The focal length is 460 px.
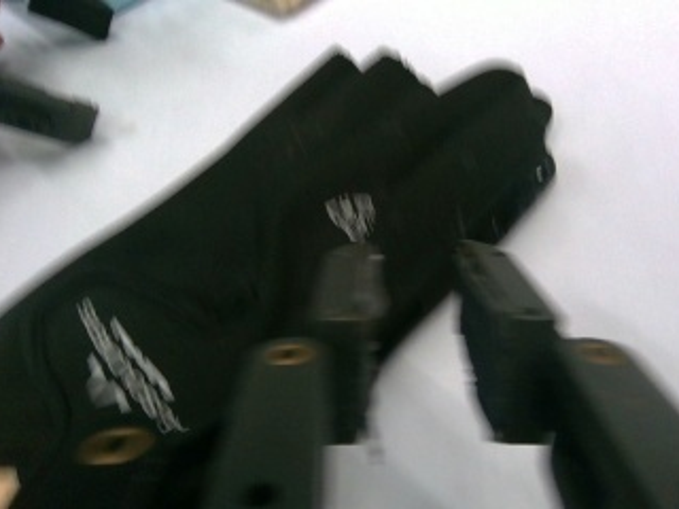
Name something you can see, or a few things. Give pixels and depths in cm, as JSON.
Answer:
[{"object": "blurred black glove", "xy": [245, 276], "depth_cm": 17.1}]

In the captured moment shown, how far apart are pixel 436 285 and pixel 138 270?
111 millimetres

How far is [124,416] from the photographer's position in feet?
0.463

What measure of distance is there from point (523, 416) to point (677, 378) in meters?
0.096

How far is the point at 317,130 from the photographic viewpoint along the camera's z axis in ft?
0.654

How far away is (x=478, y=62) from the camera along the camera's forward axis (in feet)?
0.736

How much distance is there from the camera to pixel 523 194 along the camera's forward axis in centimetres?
16.9

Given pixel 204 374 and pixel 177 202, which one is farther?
pixel 177 202

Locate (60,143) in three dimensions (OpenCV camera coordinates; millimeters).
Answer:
(-134, -54, 233)

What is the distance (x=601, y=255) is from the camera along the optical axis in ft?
0.515

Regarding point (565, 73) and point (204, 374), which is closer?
point (204, 374)

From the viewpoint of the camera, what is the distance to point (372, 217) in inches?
6.66

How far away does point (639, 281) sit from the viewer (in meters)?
0.150

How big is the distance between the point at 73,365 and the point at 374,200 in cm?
11.6

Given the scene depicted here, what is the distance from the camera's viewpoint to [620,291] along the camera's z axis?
0.149 meters

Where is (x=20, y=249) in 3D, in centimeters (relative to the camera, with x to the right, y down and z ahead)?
(-13.7, -0.2, 20.9)

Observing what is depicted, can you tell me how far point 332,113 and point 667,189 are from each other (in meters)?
0.138

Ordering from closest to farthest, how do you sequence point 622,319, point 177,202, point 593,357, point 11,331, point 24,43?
point 593,357 < point 622,319 < point 11,331 < point 177,202 < point 24,43
